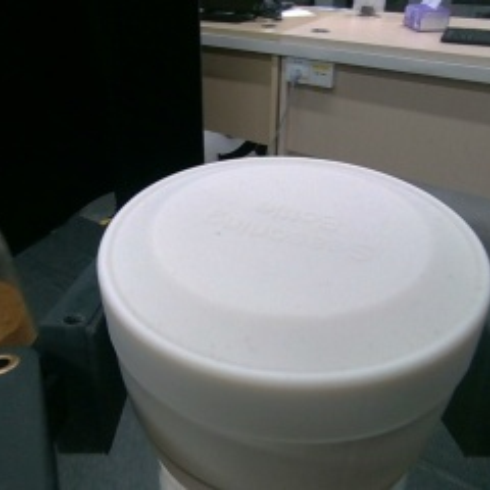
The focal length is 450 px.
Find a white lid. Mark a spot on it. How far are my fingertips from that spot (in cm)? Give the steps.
Where the fingertips would meet: pixel (263, 270), depth: about 11.2 cm
White lid: pixel (297, 280), depth: about 6.5 cm
Forward = object depth - fingertip depth = 6.5 - 11.2 = -4.7 cm
Right of the fingertips: about 0.1 cm
Down from the fingertips: about -0.1 cm
Total distance = sqrt(forward^2 + right^2 + down^2) = sqrt((-4.7)^2 + 0.1^2 + (-0.1)^2) = 4.7 cm
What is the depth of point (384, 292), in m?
0.063
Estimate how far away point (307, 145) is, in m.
1.710
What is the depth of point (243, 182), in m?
0.088
